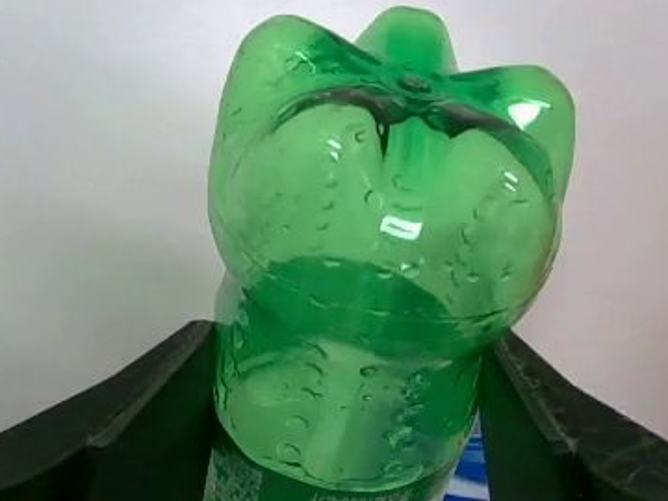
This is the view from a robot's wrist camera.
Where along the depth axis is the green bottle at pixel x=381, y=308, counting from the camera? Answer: ~11.4 cm.
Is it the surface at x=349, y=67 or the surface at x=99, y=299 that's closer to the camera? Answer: The surface at x=349, y=67.
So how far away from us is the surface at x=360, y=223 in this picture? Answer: ~11.1 cm.
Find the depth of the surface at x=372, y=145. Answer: ~11.2 cm.
